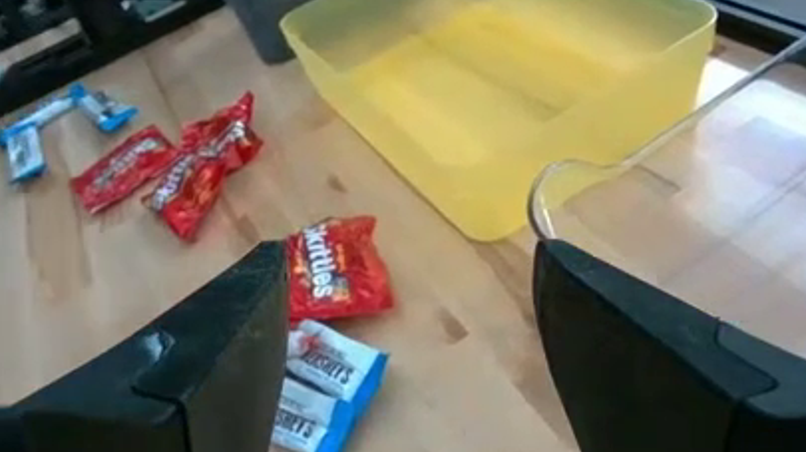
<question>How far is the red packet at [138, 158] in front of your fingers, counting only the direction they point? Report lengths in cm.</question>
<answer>35.1 cm.</answer>
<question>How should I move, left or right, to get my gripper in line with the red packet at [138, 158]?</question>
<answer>Left.</answer>
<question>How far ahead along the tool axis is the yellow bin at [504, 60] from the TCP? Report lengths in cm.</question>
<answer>36.2 cm.</answer>
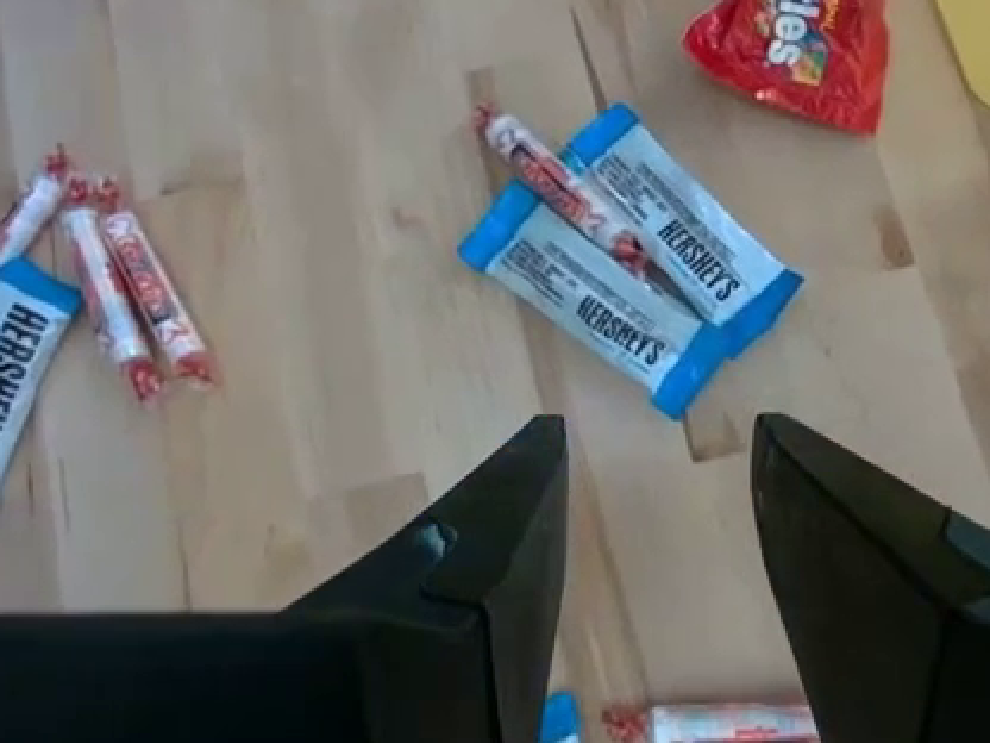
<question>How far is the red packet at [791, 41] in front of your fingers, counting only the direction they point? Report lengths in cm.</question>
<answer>17.7 cm.</answer>
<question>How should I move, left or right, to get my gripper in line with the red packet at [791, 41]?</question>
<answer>Right.</answer>
